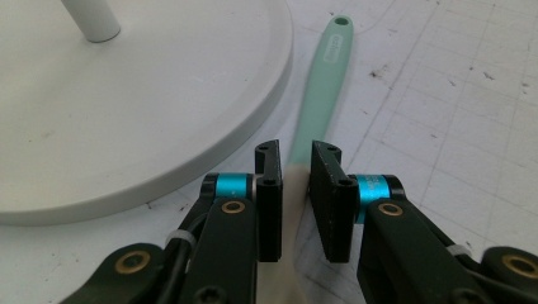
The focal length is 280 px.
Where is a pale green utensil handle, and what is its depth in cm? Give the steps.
Pixel: (331, 57)
Edges: (305, 86), (337, 95)
Apparent size = sqrt((337 - 305)**2 + (95 - 86)**2) = 33 px
Actual size ~ 1.6 cm
Depth = focal length * actual size / apparent size = 280 * 1.6 / 33 = 13.6 cm
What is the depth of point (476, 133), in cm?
12.3
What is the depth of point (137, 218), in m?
0.10
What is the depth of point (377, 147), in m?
0.12
